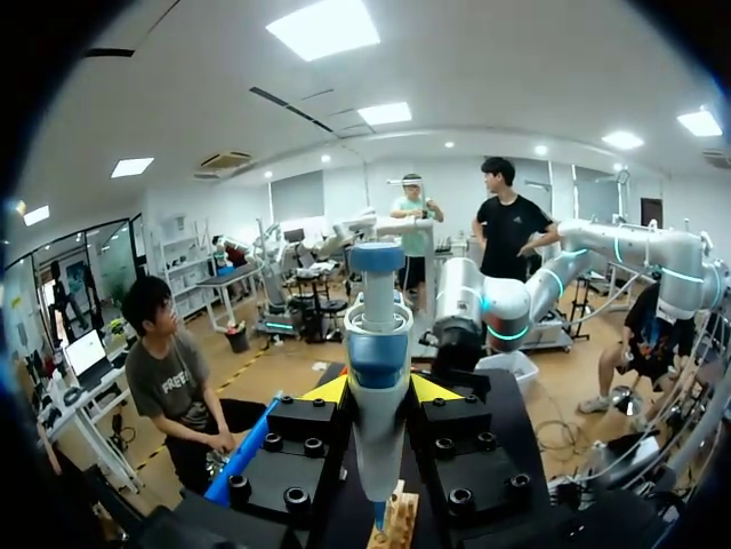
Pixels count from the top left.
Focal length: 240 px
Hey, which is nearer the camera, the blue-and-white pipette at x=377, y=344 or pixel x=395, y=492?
The blue-and-white pipette at x=377, y=344, it seems.

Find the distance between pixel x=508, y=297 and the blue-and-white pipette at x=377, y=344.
Looks like 44.2 centimetres.

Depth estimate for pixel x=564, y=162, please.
Its depth is about 383.2 centimetres.

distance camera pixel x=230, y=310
Roughly 272.2 centimetres from the viewpoint.

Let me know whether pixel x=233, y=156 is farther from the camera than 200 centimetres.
yes

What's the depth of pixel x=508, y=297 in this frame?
I'd estimate 43.7 centimetres.

